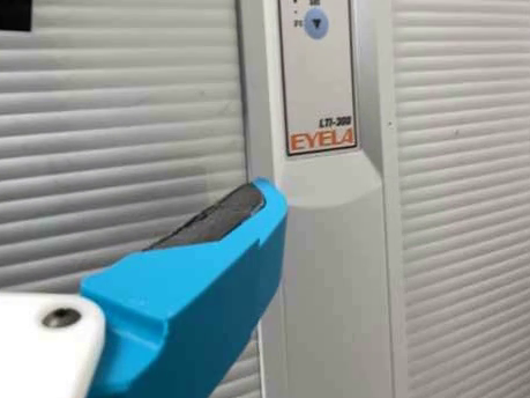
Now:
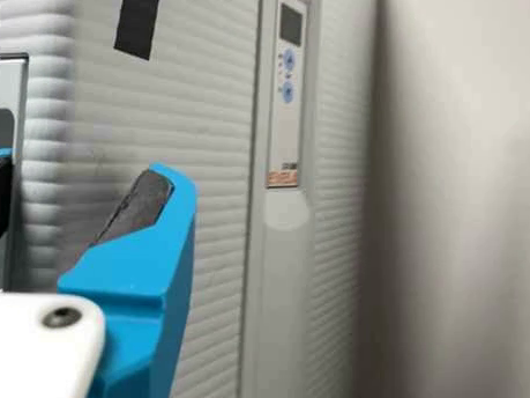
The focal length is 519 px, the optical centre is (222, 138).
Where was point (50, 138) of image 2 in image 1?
moved
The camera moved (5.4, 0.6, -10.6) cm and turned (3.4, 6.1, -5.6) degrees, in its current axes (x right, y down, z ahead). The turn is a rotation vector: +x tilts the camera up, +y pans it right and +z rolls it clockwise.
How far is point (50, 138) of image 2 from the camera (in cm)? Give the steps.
Same point in image 1: it moved, so can't triangulate
Depth ≈ 12.4 cm
